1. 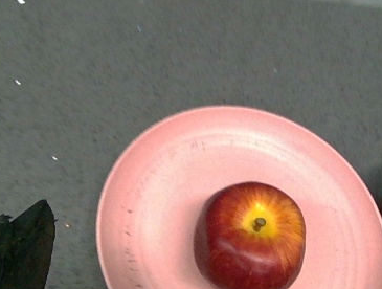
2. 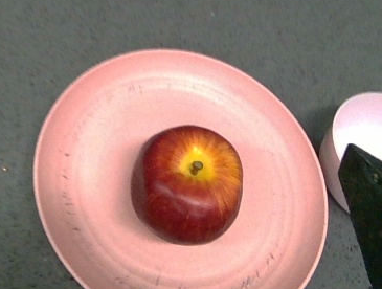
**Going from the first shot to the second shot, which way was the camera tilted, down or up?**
down

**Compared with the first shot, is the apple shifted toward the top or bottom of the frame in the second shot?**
top

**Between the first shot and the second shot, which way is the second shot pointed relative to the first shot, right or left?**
right

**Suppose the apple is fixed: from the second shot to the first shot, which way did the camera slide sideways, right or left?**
left

